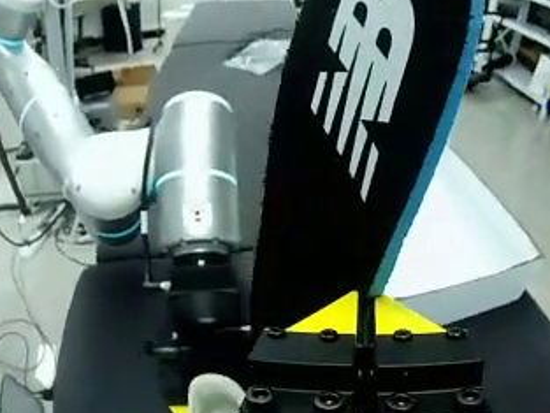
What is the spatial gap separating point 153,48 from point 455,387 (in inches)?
183.49

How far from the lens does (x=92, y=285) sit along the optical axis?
1.763 ft

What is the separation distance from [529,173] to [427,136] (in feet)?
8.45

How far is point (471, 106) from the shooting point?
2.88 m

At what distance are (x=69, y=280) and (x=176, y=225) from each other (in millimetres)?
1463

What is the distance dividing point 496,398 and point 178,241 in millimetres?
415

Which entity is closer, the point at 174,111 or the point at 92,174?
the point at 92,174

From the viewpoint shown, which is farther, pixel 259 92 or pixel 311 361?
pixel 259 92

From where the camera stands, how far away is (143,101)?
2.54 meters

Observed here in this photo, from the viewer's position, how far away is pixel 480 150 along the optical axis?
2306mm

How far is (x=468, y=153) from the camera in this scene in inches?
89.97

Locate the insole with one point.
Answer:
[355,116]

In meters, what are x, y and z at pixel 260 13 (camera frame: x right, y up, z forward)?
(-0.132, 1.131, 2.012)

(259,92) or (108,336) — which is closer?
(108,336)

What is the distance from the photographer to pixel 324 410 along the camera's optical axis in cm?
7.2

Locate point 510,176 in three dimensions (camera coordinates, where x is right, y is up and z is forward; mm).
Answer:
(1502, 167, 2048)

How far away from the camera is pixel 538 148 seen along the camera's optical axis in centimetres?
228.1

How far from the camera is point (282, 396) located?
79 mm
